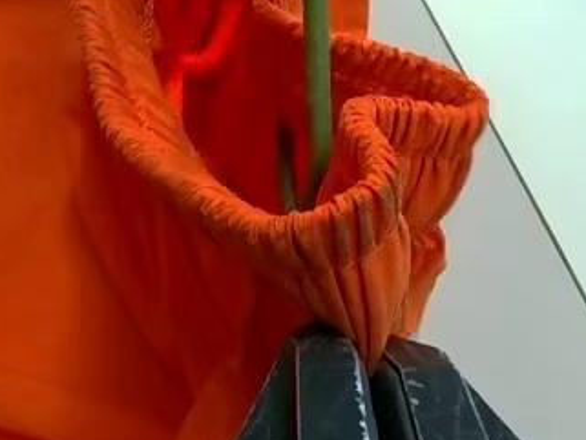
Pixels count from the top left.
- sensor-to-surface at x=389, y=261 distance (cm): 8.2
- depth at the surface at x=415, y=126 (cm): 9.7
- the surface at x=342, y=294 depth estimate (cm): 8.0
